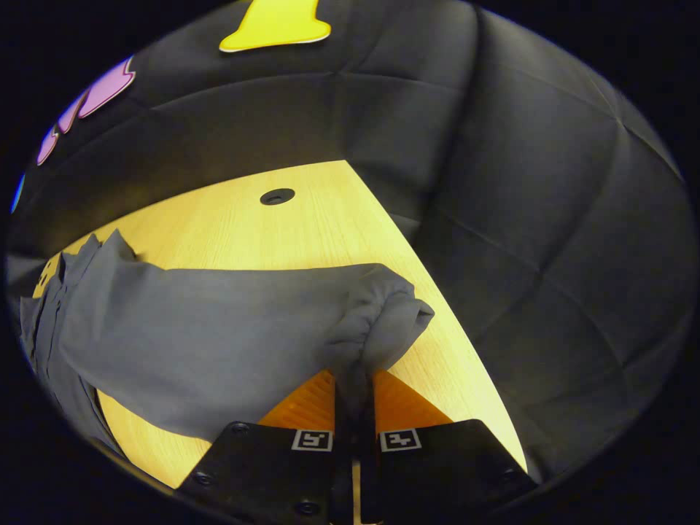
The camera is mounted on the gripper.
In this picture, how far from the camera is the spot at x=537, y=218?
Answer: 0.267 m.
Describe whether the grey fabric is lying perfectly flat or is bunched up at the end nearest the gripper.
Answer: The grey fabric is bunched up at the end nearest the gripper.
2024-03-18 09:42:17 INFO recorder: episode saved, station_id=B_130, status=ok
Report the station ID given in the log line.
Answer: The station ID in the log line is B_130.
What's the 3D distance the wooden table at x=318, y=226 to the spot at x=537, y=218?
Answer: 0.323 m.
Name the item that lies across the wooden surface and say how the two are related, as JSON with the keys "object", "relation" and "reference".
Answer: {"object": "grey cloth", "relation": "on", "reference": "wooden table"}
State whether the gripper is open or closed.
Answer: The gripper is closed, with its fingers pinching some fabric.
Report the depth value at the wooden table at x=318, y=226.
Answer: 0.255 m.
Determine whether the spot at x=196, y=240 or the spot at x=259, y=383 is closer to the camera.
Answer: The spot at x=259, y=383.
